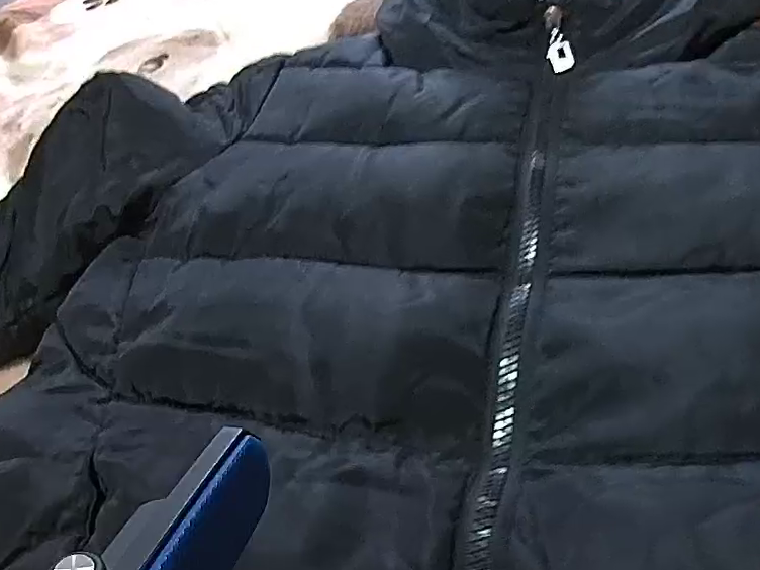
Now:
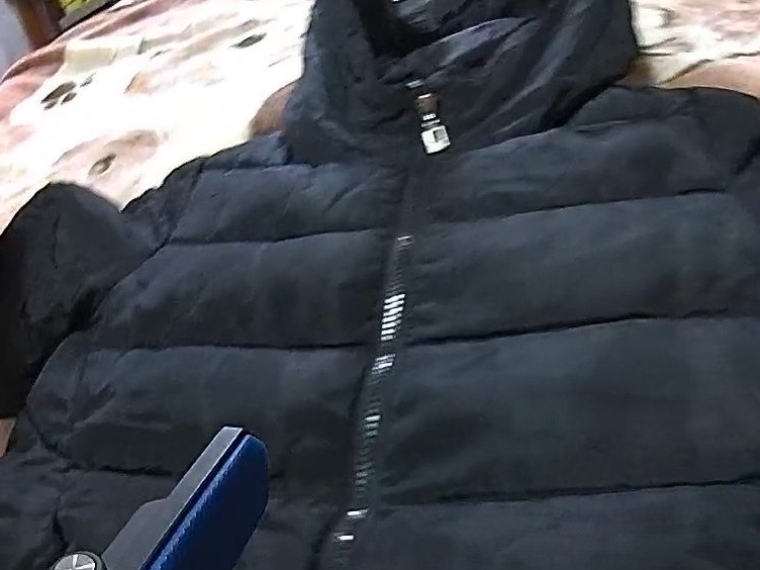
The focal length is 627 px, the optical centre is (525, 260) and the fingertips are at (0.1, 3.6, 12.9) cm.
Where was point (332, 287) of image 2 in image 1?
[453, 203]
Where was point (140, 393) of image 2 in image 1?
[209, 311]
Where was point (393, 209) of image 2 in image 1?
[520, 125]
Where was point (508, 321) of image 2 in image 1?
[668, 259]
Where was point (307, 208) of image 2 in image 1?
[417, 114]
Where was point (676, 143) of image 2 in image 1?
out of view
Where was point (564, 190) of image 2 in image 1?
[715, 125]
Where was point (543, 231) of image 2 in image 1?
[696, 166]
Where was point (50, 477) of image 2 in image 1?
[85, 409]
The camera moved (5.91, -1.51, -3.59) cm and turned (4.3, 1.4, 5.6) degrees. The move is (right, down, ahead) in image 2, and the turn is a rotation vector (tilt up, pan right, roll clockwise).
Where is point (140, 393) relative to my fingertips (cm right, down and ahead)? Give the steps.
In image 1: (209, 311)
Lens distortion: too large to triangulate
Depth ~ 26.3 cm
Right of the camera ~ -19.1 cm
Down from the camera ~ 6.6 cm
Offset = (right, down, depth) - fingertips = (-19.1, 6.6, 26.3) - (0.1, 3.6, 12.9) = (-19.2, 3.0, 13.4) cm
Between the fingers? no
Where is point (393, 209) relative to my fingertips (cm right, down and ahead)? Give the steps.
In image 1: (520, 125)
Lens distortion: small
With the camera's turn undone = (520, 125) rotated by (-4.3, -1.4, -5.6) degrees = (494, 175)
Parallax in x = 494 - 393 = 101 px
Pixels from centre = 494 - 525 = -31 px
Depth = (focal length * move right - pixels from centre * move ahead) / parallax = (627 * 5.91 - (-31) * (-3.59)) / 101 = (3705.57 - 111.29) / 101 = 3594.28 / 101 = 35.6 cm
Right of the camera = (x - centre x) * depth / focal length = (393 - 525) * 35.6 / 627 = -7.5 cm
Down from the camera = (y - centre y) * depth / focal length = (209 - 260) * 35.6 / 627 = -2.9 cm
Offset = (right, down, depth) - fingertips = (-7.5, -2.9, 35.6) - (0.1, 3.6, 12.9) = (-7.6, -6.5, 22.7) cm
Between the fingers? no
